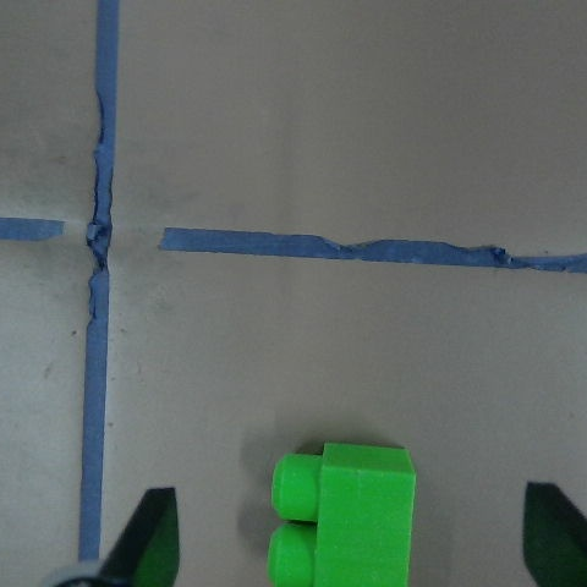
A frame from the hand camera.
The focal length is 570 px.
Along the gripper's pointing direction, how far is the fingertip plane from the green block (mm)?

64

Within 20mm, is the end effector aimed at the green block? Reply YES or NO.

NO

